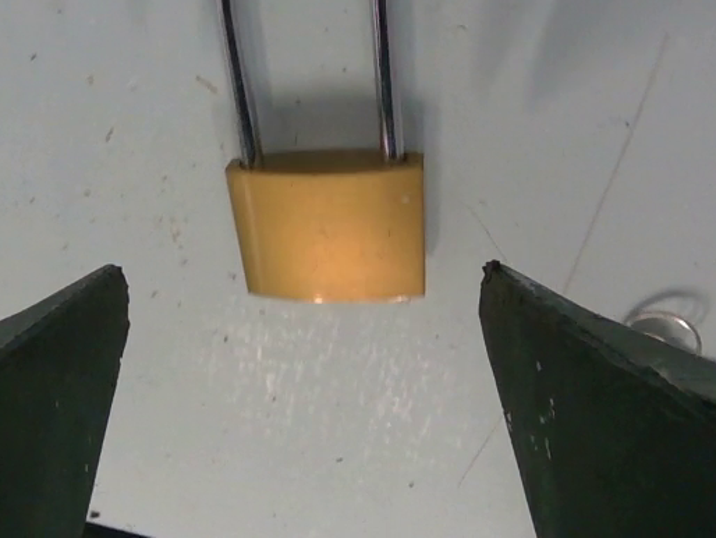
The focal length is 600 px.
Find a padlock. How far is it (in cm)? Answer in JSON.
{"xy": [328, 204], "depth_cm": 16.9}
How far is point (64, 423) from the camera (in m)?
0.11
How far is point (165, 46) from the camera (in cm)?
17.0
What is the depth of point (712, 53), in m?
0.15
